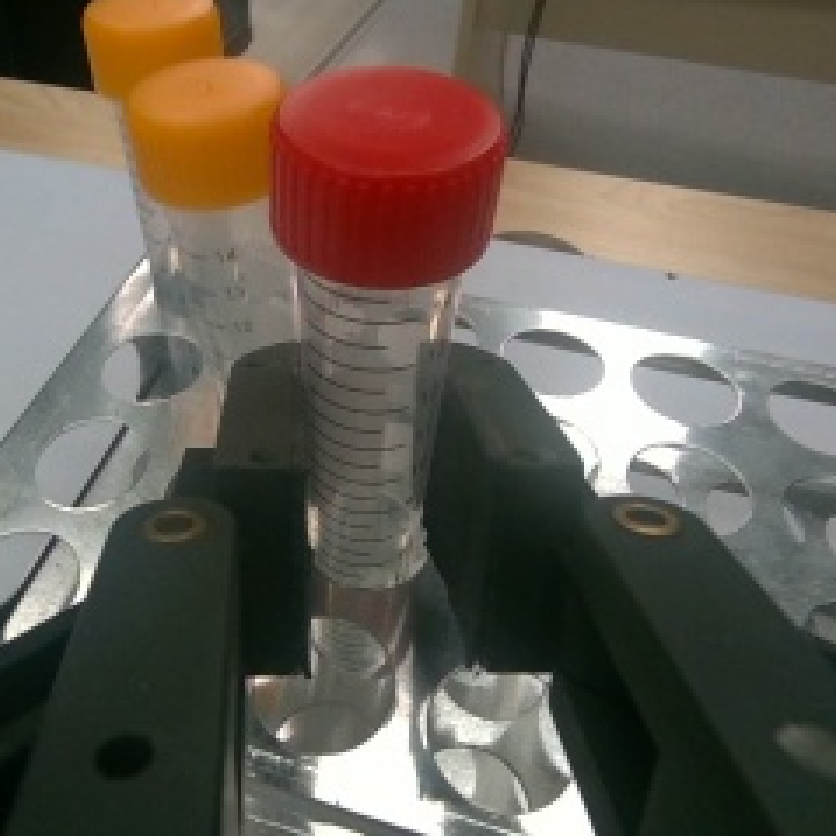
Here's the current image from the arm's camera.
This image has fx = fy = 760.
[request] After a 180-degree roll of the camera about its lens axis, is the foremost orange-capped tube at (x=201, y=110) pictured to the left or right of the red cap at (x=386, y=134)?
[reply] right
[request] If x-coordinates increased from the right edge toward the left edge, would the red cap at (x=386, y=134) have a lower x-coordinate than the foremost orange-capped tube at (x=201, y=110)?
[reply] yes
